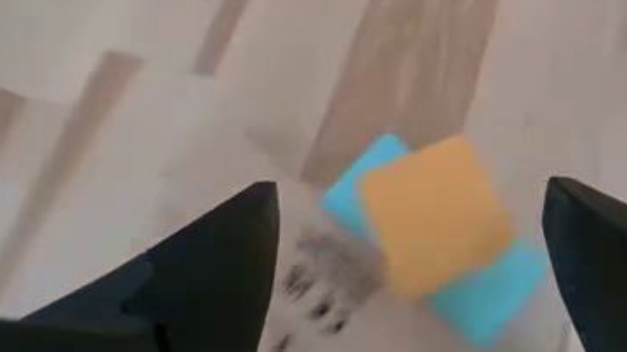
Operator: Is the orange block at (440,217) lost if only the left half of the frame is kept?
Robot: yes
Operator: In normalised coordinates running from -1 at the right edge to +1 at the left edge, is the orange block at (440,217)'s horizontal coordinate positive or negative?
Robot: negative
